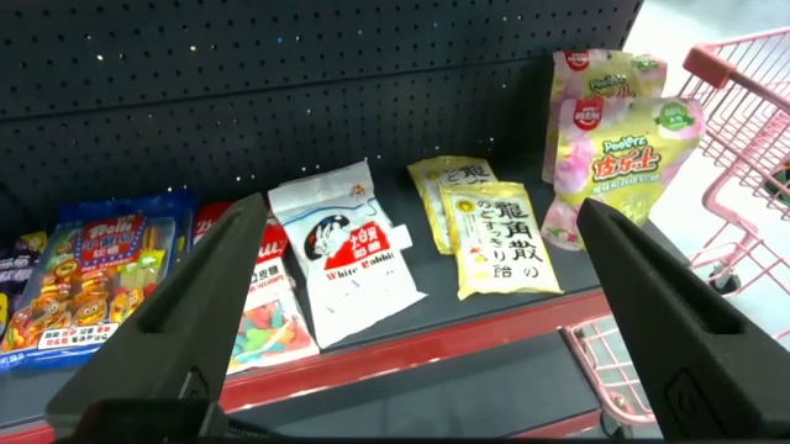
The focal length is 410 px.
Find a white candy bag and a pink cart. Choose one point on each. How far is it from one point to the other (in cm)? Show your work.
White candy bag: pixel (327, 210), depth ≈ 52.4 cm
Pink cart: pixel (731, 99), depth ≈ 49.8 cm
Gap in the image plane ≈ 51.9 cm
Depth gap = 52.4 - 49.8 = 2.6 cm
Distance = √(gap in the image plane² + depth gap²) = √(51.9² + 2.6²) = 52.0 cm
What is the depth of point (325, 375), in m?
0.46
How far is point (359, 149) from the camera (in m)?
0.61
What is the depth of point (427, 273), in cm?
52.2
